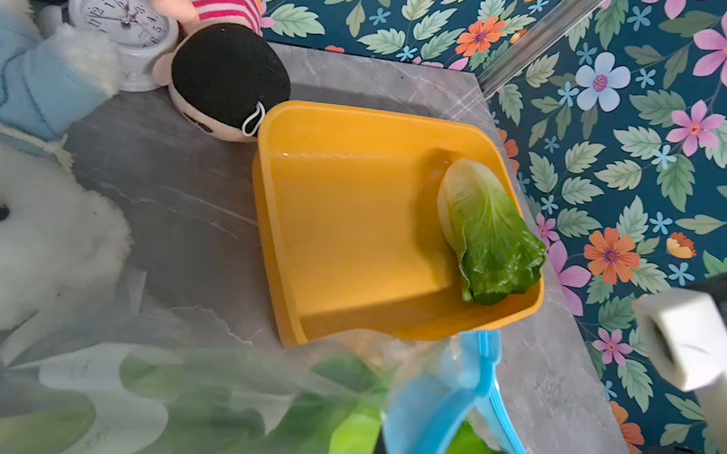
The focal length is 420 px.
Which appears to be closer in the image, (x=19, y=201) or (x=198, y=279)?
(x=19, y=201)

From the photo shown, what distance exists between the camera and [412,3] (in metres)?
0.55

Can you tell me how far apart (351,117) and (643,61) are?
47.4cm

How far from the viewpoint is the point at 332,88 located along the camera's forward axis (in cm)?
55.1

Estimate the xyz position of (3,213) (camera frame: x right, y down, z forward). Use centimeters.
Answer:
(-20.4, -0.9, 26.6)

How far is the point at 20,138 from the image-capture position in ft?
0.93

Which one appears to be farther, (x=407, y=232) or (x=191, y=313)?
(x=407, y=232)

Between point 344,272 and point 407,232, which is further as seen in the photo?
point 407,232

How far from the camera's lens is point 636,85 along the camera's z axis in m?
0.59

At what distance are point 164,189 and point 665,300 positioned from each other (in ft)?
1.28

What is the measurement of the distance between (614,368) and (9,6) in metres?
0.84

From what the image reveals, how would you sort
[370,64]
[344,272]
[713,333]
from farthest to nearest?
[370,64]
[344,272]
[713,333]

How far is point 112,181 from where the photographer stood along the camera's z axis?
382 millimetres

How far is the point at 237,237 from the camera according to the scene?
0.42m

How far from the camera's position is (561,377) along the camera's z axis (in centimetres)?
59.1

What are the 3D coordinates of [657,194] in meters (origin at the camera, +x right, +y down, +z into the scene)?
(0.452, -0.046, 0.589)

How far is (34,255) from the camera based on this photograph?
27.9cm

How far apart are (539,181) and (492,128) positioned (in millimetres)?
138

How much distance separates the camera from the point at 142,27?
0.39m

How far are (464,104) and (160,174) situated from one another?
1.573ft

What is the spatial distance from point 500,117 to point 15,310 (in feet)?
2.45

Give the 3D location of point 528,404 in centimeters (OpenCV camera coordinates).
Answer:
(21.9, 21.8, 54.2)

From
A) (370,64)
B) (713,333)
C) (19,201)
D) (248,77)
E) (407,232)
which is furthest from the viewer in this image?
(370,64)
